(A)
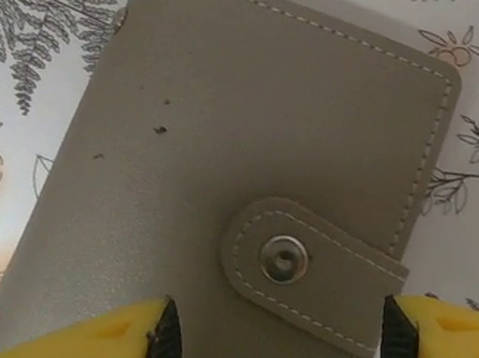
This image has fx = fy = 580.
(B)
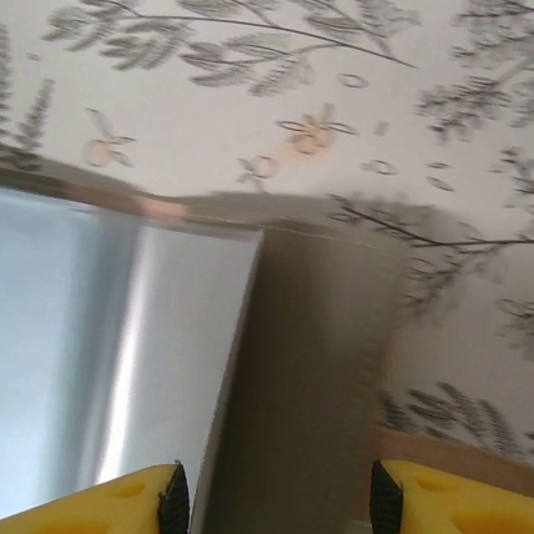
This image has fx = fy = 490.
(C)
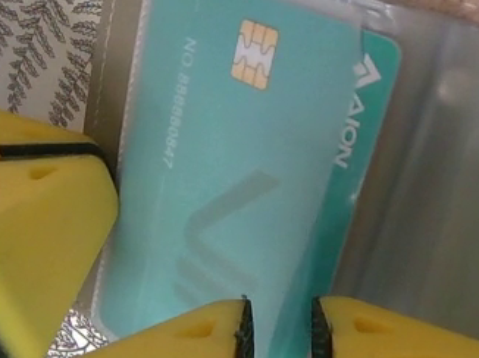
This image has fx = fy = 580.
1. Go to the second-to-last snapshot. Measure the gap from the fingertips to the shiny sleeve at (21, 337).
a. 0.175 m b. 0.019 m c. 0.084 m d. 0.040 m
c
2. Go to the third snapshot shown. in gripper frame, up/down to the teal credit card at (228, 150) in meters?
up: 0.019 m
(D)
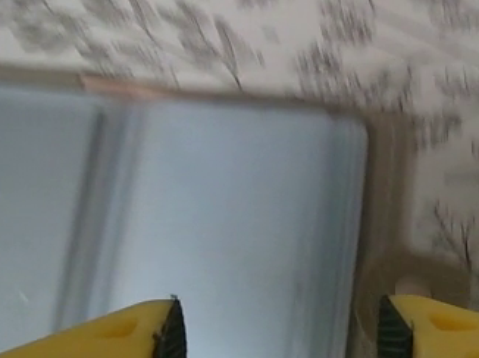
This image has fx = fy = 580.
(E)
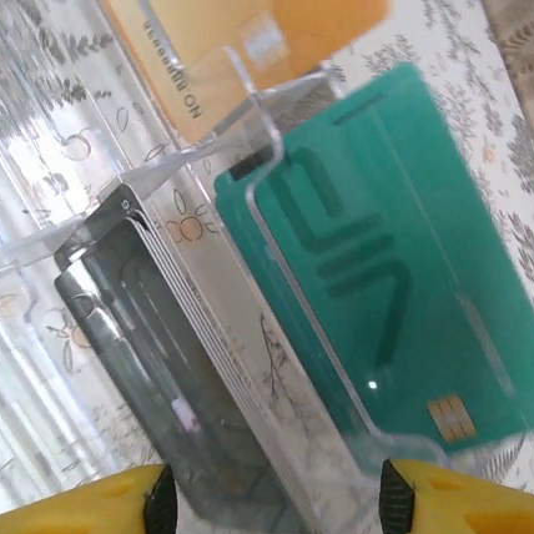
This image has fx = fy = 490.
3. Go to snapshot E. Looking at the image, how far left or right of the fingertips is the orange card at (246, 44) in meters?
left: 0.007 m
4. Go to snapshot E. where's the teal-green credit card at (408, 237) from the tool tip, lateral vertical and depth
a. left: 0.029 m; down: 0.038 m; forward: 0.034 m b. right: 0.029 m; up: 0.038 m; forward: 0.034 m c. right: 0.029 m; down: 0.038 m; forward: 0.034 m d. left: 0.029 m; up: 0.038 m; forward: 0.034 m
b
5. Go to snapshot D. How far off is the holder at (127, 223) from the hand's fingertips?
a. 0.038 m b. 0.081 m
b
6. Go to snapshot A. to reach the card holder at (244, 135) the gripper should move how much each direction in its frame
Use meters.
left: 0.008 m; up: 0.013 m; forward: 0.042 m
